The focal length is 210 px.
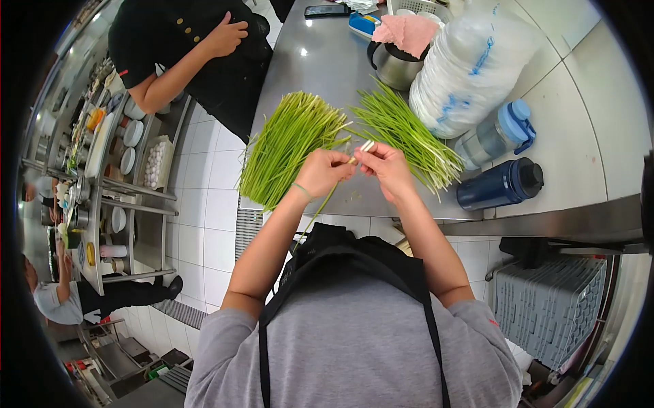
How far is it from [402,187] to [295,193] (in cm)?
16.6

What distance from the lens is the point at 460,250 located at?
1294 millimetres

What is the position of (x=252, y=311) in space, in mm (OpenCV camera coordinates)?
(-123, 160, 256)

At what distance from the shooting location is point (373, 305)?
0.720ft

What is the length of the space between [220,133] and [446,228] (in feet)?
5.449

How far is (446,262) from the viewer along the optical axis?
0.307 meters

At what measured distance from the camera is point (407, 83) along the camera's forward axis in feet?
1.444

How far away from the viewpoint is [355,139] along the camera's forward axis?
1.528 ft

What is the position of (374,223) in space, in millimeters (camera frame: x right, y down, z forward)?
(234, 139, 1315)

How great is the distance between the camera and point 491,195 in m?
0.322

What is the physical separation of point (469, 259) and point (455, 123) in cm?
134.5

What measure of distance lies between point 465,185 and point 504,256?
1.400m

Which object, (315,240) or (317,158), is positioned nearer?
(317,158)

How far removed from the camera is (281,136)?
17.22 inches

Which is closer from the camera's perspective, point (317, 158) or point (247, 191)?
point (317, 158)

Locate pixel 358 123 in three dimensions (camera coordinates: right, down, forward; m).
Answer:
(0.050, -0.186, 0.478)

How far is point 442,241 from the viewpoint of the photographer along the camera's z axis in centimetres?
31.9

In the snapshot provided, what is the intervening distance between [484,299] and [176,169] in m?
2.832

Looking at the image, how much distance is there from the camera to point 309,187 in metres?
0.312

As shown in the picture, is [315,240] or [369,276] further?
[315,240]

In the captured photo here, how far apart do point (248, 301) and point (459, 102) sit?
1.542 feet
